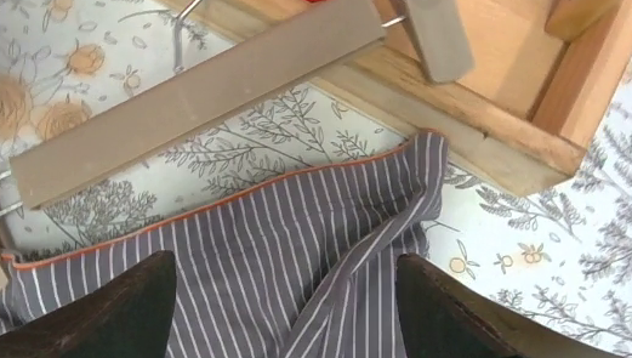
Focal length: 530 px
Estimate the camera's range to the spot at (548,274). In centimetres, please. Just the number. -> 29.0
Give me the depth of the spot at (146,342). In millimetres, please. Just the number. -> 116
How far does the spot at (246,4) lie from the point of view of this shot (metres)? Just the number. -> 0.252
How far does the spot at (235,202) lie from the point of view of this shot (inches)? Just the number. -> 10.9
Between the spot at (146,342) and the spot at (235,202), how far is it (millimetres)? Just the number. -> 164
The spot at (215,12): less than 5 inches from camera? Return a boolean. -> false
